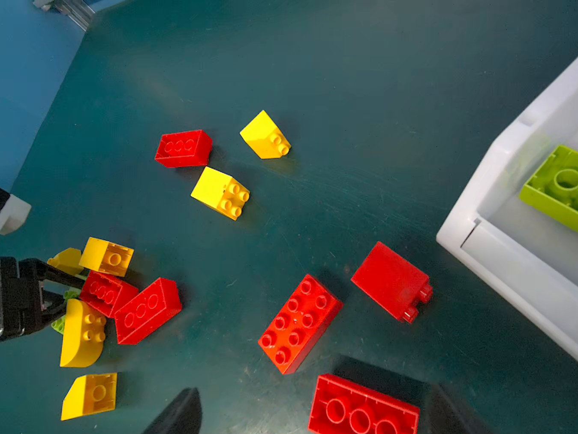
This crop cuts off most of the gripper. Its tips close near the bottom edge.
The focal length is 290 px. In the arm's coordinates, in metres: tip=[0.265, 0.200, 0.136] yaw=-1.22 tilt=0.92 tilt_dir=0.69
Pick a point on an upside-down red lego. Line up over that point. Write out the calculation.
Upside-down red lego: pixel (363, 424)
Going straight down, the gripper lands at: (372, 378)
Offset right in the image ≈ -0.004 m
Offset up in the image ≈ -0.024 m
Image right, in the arm's axes = (cos(yaw), sin(yaw)) = (cos(-1.22), sin(-1.22)) = (0.344, -0.939)
Image up, in the arm's axes = (-sin(yaw), cos(yaw)) = (0.939, 0.344)
Move = offset right * image right + offset up * image up = -0.004 * (0.344, -0.939) + (-0.024) * (0.939, 0.344) = (-0.024, -0.004) m
Target = tip + move = (0.265, 0.200) + (-0.024, -0.004) = (0.241, 0.196) m
Length of the move = sqrt((-0.024)^2 + (-0.004)^2) = 0.024 m
Already lined up (within 0.02 m)? 0.024 >= 0.02, so no
